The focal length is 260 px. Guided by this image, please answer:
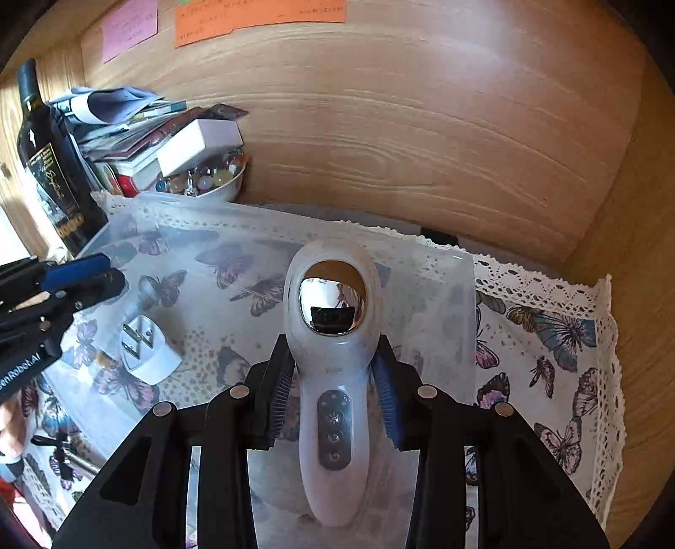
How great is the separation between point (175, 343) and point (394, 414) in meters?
0.16

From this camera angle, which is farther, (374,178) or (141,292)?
(374,178)

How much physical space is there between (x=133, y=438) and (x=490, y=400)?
0.20m

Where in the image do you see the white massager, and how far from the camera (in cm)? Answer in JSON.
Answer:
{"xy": [333, 338], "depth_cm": 9.6}

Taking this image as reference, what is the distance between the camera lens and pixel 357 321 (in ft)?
0.32

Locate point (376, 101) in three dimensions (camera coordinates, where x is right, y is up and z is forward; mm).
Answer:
(42, 164, 197)

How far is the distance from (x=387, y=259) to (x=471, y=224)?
12.4 centimetres

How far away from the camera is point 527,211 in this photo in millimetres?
218

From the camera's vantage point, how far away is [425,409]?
0.225 feet

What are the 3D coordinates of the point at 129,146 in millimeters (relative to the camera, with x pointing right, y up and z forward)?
(-204, 135, 178)

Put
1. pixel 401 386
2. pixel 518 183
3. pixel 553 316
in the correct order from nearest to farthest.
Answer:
pixel 401 386, pixel 553 316, pixel 518 183

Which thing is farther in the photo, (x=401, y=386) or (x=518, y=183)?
(x=518, y=183)

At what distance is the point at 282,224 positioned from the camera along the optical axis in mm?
230

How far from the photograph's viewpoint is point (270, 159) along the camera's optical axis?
27.2 centimetres

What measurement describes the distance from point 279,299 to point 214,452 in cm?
14.6

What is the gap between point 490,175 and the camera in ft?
0.69

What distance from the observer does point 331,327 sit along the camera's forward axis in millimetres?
97

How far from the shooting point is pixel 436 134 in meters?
0.20
